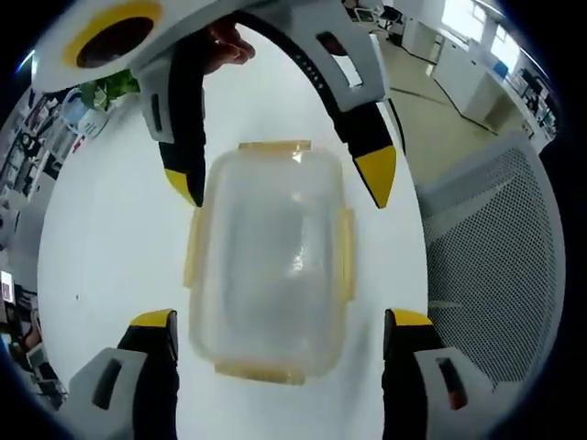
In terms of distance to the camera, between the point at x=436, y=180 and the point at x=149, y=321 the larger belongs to the point at x=436, y=180.
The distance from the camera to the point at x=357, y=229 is 19.9cm.
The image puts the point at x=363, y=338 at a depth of 16.0cm.
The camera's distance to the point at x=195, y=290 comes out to 19.1cm.
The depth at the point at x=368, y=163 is 8.8cm.
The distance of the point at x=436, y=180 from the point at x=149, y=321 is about 28.5cm.
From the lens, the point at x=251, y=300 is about 18.4cm away.
